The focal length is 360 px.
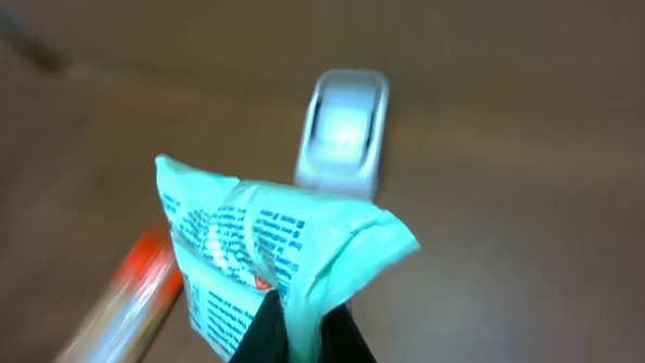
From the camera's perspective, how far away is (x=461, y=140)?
1.482 feet

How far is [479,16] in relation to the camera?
1.254ft

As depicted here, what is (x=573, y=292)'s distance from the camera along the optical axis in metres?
0.347

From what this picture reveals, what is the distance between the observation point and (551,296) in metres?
0.348

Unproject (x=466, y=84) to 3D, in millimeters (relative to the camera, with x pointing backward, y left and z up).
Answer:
(-466, -187, 126)

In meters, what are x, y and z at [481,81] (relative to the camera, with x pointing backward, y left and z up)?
(-0.456, -0.202, 0.127)

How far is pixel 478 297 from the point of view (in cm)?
35.9

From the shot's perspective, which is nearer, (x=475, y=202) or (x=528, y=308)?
(x=528, y=308)

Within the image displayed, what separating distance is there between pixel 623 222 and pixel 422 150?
0.216 metres

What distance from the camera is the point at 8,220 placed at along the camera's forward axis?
517mm

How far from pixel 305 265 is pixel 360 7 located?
15.93 inches

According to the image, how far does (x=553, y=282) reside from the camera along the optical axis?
1.163 feet

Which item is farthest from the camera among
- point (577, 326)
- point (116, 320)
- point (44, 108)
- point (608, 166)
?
point (44, 108)

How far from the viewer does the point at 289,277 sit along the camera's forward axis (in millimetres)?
82

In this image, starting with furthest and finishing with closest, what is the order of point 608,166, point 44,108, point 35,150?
point 44,108, point 35,150, point 608,166

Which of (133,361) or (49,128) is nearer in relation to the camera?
(133,361)

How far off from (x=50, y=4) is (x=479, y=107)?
28.53 inches

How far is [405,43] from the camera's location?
17.35 inches

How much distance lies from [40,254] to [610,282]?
68.0cm

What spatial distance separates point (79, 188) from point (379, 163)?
449 millimetres

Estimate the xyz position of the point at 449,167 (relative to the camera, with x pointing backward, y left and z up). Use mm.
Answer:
(-436, -155, 17)

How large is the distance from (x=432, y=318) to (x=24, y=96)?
2.683 ft

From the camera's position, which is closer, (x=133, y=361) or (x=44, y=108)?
(x=133, y=361)
